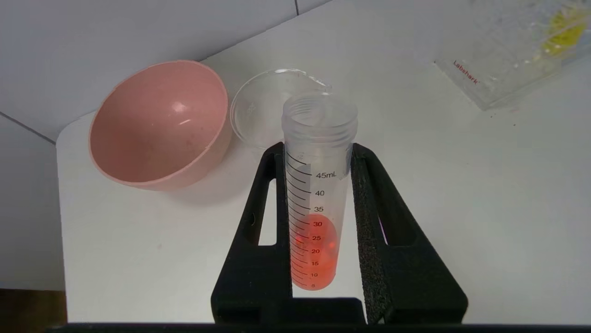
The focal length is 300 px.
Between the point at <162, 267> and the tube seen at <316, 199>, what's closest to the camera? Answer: the tube seen at <316, 199>
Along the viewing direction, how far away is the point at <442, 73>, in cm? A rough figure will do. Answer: about 36 cm
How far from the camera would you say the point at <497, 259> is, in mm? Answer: about 265 mm
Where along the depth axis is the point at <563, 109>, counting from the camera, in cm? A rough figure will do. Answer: about 31 cm
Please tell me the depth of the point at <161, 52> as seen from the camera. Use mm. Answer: about 400 mm
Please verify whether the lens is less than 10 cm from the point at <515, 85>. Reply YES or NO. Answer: NO
